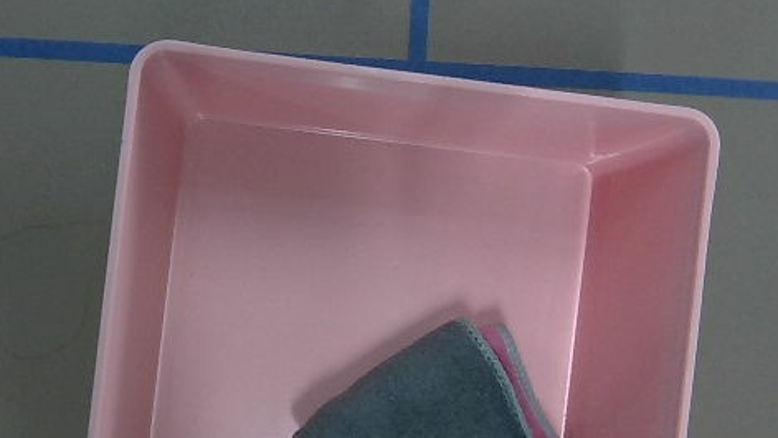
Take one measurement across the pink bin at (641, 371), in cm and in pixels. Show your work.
Physical size: about 24.7 cm
Edges: (99, 351), (687, 417)
Size in the image = sqrt((687 - 99)^2 + (417 - 351)^2) = 592 px
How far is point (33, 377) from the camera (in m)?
0.41
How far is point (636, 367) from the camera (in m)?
0.36
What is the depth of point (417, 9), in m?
0.41
